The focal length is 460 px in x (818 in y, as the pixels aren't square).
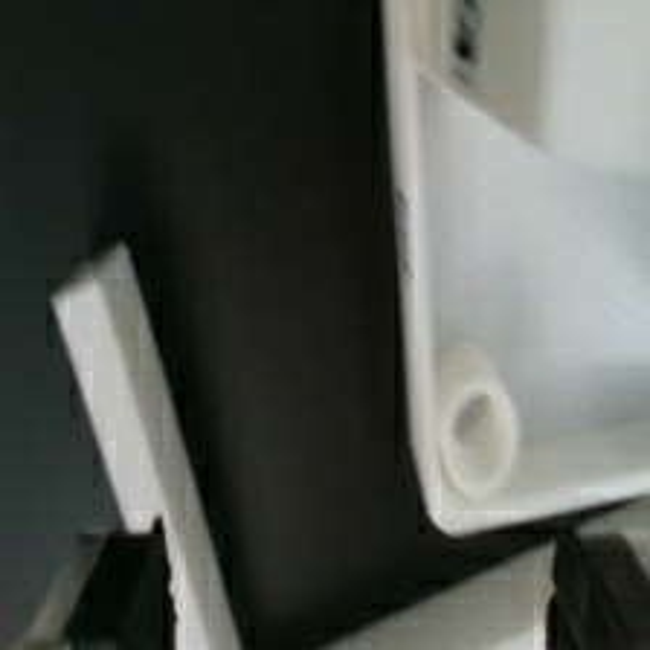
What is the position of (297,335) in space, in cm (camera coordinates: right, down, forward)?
(-1.6, 0.4, 22.5)

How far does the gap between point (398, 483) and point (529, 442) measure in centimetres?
6.7

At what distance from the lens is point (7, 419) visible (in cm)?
23.2

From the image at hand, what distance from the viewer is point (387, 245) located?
21.6 cm

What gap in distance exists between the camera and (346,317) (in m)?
0.224

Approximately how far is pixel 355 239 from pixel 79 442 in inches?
5.98

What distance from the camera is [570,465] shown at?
220 millimetres

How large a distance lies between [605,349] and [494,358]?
0.054 meters

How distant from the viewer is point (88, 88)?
0.201 m

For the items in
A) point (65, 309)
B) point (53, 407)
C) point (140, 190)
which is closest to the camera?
point (65, 309)

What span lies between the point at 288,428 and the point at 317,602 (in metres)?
0.063

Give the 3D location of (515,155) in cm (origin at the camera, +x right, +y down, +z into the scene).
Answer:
(8.3, -4.2, 20.7)

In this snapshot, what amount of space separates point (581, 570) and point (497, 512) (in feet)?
0.469

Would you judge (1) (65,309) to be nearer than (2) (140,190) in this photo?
Yes

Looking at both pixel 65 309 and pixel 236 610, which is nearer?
pixel 65 309

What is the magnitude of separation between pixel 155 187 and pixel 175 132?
1.8cm

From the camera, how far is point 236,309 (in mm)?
222

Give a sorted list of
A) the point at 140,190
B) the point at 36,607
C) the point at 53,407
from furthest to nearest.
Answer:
the point at 36,607 → the point at 53,407 → the point at 140,190

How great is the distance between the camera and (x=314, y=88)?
7.95 inches

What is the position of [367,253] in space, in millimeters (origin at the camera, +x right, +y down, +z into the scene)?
(18, -18, 217)

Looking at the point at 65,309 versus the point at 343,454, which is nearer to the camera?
the point at 65,309

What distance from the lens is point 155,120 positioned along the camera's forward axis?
0.204 metres

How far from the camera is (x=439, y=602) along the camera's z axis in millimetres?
253
